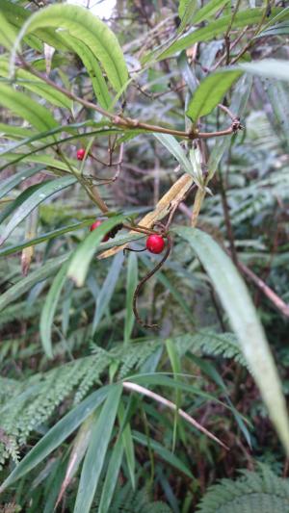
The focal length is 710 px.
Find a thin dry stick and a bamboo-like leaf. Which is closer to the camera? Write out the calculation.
Thin dry stick: pixel (172, 408), depth ≈ 61.6 cm
Bamboo-like leaf: pixel (217, 29), depth ≈ 44.9 cm
Compare the depths: 44.9 < 61.6
Closer to the camera: bamboo-like leaf
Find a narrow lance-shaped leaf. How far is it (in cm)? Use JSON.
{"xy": [85, 35], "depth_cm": 37.7}
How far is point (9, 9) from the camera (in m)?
0.443
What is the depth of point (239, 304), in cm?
30.3
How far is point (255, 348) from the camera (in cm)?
29.0
